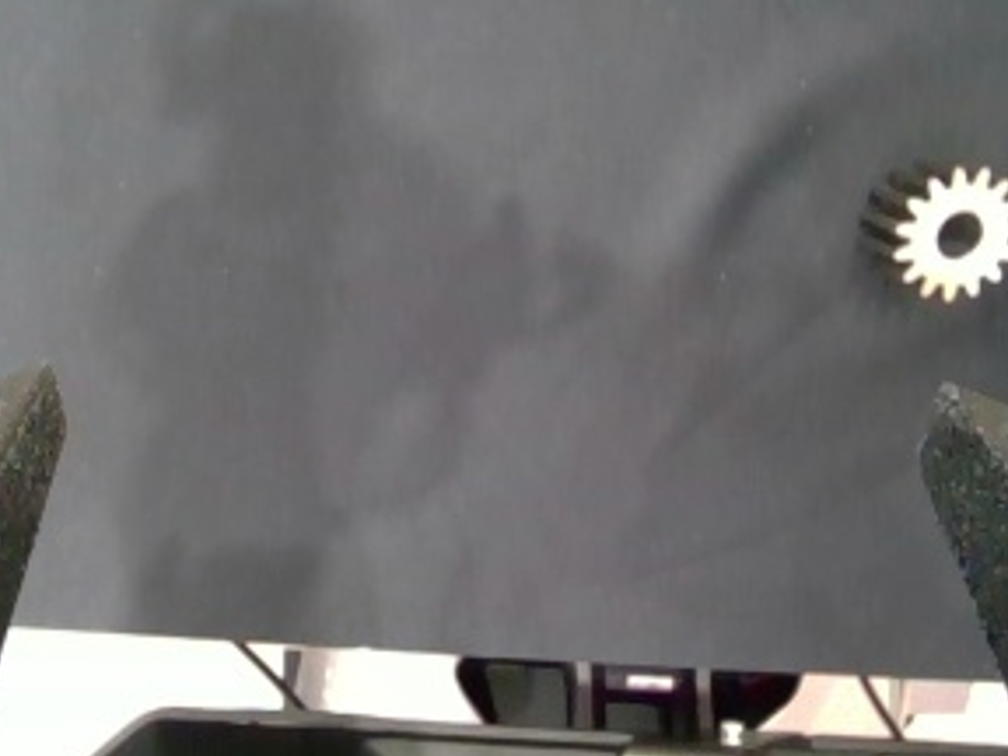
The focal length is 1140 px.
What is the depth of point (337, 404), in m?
0.385
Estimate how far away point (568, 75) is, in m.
0.351
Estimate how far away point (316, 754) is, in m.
0.471
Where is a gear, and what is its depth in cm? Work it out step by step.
Pixel: (946, 225)
Endpoints: (907, 172), (996, 280)
Apparent size = sqrt((996 - 907)^2 + (280 - 172)^2) = 140 px
Real size: about 4.4 cm
Depth = focal length * real size / apparent size = 1140 * 4.4 / 140 = 35.8 cm
